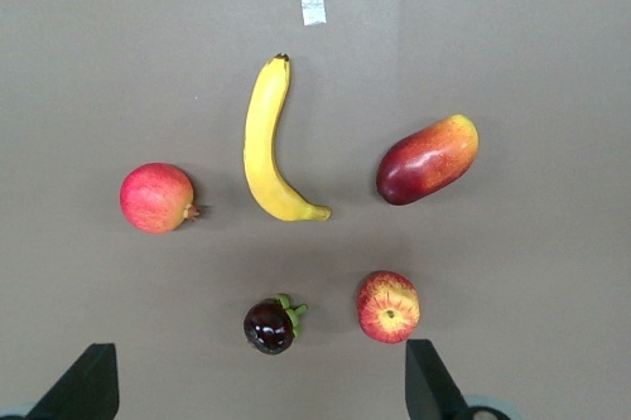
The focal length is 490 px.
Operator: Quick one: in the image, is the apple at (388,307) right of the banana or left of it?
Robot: Right
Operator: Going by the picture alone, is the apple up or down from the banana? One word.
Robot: Down
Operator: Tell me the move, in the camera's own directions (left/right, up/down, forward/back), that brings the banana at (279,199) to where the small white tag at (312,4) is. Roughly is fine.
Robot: 36 mm right, 213 mm up, 12 mm back
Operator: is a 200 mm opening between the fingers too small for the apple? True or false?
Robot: False
